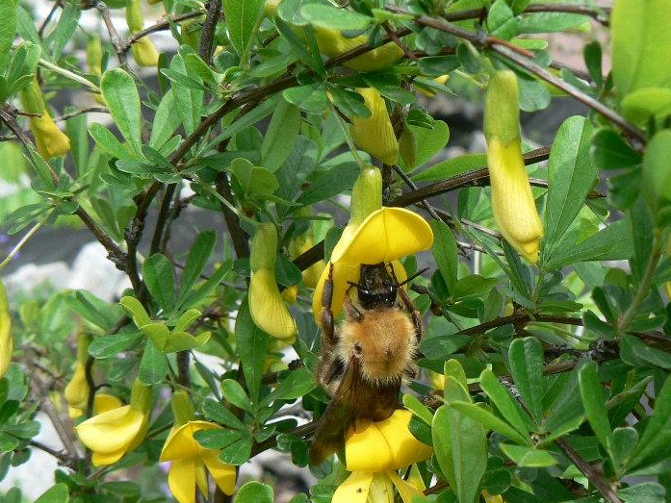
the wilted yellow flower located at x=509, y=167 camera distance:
122 mm
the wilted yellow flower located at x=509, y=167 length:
21 mm
